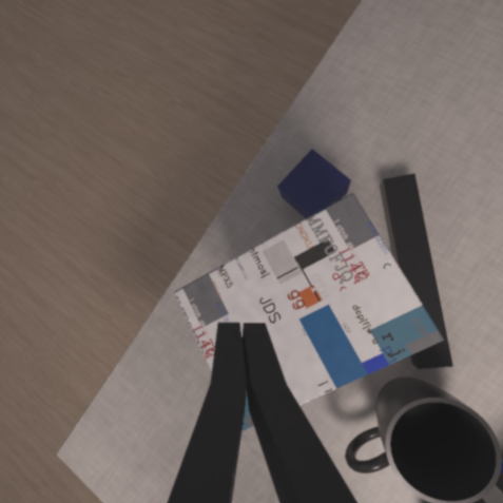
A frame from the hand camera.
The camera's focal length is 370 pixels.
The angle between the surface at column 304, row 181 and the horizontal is 0 degrees.
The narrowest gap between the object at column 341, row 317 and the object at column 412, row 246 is 2.3 centimeters.
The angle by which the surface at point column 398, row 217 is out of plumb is 90 degrees.
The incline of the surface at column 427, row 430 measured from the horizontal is 0 degrees.
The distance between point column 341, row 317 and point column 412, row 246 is 21.5 centimeters.
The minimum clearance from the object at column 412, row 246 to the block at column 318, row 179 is 3.5 centimeters.
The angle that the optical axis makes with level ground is 79 degrees.
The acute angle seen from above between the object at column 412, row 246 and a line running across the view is 82 degrees.
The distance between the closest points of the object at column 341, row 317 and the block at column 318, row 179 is 2.3 centimeters.
